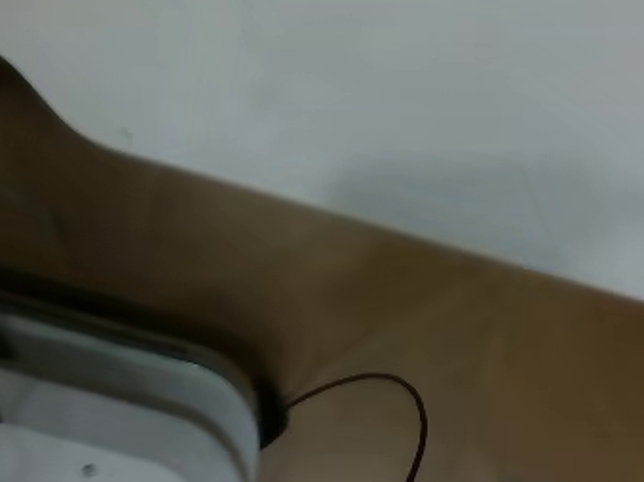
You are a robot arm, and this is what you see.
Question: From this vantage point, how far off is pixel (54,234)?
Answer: 131.9cm

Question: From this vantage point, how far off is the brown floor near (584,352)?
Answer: 132.1cm

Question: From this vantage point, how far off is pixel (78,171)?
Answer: 130.9cm

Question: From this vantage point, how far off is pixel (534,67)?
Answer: 43.7cm

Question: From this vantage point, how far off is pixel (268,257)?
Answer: 131.6cm

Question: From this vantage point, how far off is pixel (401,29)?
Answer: 43.5cm

